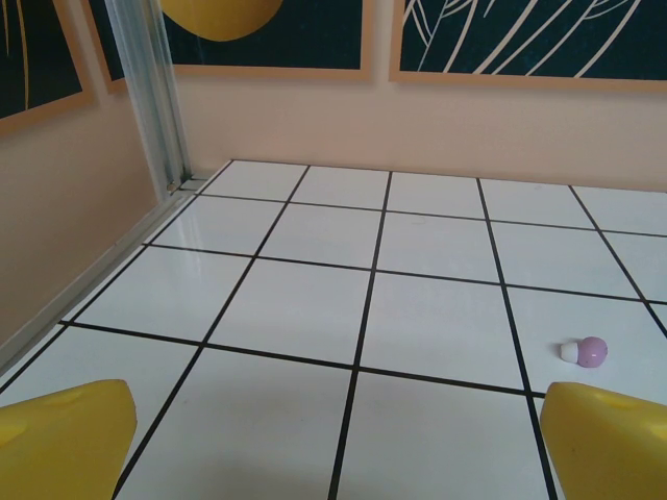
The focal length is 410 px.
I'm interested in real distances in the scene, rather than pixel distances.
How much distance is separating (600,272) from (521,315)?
0.317 feet

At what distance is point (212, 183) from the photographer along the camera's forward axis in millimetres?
466

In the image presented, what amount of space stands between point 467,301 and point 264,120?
0.327 meters

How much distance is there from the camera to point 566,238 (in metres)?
0.369

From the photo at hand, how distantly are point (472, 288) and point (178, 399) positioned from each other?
8.54 inches

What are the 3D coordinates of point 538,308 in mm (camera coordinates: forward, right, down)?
(292, 147, 40)

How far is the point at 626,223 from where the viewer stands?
0.391 metres

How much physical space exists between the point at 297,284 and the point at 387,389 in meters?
0.112

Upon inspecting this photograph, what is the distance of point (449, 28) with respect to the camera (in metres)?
0.407

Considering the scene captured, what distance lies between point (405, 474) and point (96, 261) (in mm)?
315

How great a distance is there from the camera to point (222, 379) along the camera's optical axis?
24.3cm

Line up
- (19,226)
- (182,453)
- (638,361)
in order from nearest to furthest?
(182,453) → (638,361) → (19,226)

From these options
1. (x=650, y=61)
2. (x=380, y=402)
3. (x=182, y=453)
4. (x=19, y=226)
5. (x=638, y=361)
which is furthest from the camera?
(x=650, y=61)

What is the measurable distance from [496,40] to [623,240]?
0.741ft

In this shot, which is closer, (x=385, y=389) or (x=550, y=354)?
(x=385, y=389)

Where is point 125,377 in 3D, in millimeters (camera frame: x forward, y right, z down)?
(244, -123, 75)

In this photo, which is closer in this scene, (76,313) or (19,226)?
(76,313)

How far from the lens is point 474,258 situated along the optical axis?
1.127 ft

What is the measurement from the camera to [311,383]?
0.790 feet

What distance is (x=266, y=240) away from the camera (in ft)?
1.219

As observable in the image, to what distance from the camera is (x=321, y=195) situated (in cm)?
44.3

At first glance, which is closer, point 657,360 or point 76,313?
point 657,360

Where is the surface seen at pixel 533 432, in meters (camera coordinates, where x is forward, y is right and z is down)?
(0.214, 0.106, 0.095)
